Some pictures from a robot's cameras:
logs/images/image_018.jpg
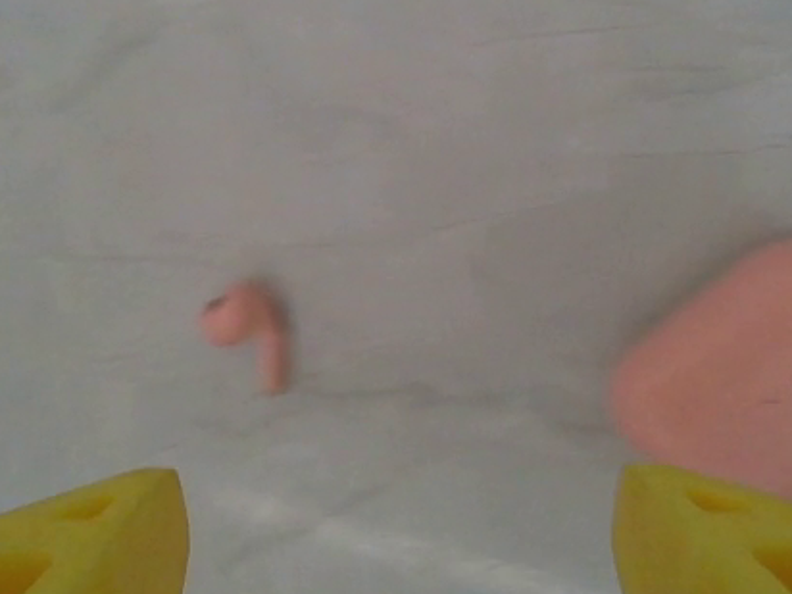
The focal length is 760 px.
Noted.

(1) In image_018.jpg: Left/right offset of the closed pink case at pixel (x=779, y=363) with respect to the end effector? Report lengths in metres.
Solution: Right 0.076 m
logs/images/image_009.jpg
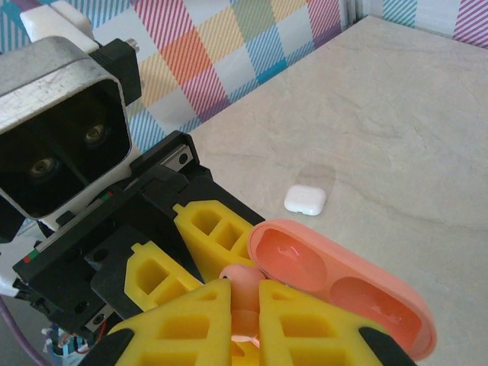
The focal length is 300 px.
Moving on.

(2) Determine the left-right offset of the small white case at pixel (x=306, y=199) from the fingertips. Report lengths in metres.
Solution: Right 0.093 m
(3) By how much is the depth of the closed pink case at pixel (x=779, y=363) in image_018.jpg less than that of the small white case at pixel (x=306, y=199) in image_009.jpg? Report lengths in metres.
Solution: 0.290 m
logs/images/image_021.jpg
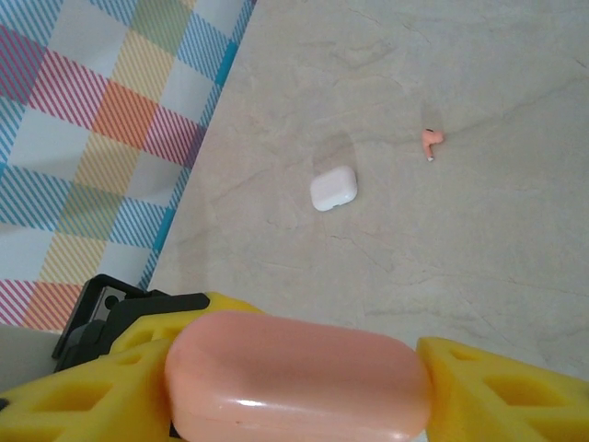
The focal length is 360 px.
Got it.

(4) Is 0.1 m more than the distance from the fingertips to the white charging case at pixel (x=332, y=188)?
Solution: Nope
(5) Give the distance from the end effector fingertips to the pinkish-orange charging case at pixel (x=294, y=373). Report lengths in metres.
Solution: 0.024 m
